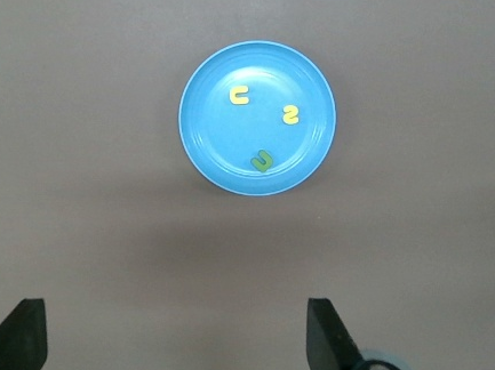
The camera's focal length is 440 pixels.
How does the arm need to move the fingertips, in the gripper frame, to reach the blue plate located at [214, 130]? Right 2.1 centimeters / up 3.9 centimeters / forward 42.4 centimeters.
